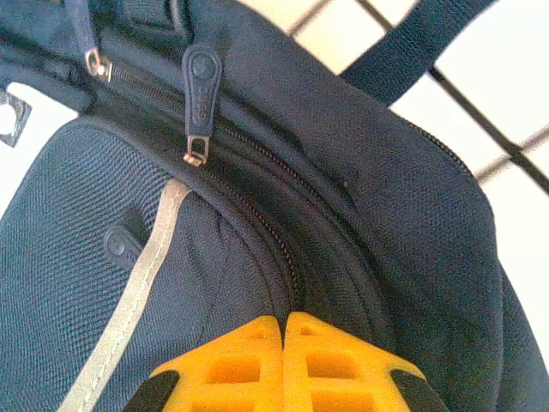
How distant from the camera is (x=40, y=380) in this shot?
12.6 cm

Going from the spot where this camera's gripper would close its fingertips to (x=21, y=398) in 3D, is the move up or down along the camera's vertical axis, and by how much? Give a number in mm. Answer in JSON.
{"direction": "down", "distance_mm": 38}

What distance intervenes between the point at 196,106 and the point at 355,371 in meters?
0.102

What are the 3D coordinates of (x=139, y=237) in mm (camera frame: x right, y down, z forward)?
(-47, 10, 119)

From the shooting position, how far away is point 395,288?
0.106 metres

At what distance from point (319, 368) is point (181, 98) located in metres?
0.111

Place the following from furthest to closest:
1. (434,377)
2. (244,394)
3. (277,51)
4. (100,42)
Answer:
(100,42)
(277,51)
(434,377)
(244,394)

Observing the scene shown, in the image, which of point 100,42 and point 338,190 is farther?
point 100,42

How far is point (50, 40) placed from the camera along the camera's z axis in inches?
6.46

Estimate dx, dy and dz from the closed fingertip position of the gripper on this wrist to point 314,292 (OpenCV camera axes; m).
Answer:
(0.011, -0.007, 0.018)

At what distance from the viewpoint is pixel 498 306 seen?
9.5 cm

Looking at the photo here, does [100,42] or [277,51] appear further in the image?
[100,42]

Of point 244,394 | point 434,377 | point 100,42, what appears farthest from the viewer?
point 100,42

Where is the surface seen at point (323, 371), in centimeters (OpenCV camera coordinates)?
(1.1, 3.4, 7.1)

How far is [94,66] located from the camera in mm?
147

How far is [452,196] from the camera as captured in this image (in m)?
0.099

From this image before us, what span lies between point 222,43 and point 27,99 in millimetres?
110

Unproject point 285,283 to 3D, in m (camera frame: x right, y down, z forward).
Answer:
(0.003, 0.023, 0.104)

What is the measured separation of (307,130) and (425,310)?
2.70 inches

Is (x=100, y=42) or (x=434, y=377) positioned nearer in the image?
(x=434, y=377)

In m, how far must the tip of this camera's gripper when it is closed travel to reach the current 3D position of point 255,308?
0.013

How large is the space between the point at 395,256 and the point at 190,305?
6.6 centimetres

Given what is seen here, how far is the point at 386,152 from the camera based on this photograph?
10.6 centimetres

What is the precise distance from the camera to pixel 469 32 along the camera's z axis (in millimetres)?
121

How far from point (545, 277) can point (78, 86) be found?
0.201 meters

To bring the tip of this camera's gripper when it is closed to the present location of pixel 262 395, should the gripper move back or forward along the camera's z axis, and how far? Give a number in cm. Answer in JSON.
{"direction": "back", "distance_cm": 3.7}

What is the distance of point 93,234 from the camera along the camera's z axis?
126mm
